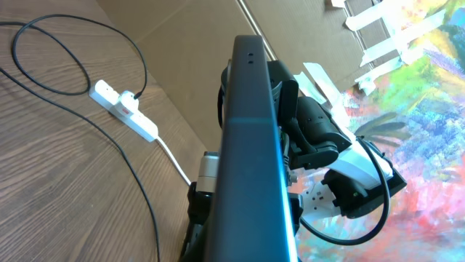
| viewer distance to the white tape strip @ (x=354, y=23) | 84.8 cm |
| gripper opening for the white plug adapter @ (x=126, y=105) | 5.2 cm |
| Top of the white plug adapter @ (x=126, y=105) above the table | 5.9 cm |
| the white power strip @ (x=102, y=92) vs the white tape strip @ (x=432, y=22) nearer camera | the white power strip |
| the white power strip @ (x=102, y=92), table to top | 2.8 cm |
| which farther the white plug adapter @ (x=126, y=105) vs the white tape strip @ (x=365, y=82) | the white tape strip |
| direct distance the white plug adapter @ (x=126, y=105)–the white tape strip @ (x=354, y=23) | 82.1 cm |
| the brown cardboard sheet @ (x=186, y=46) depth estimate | 89.6 cm |
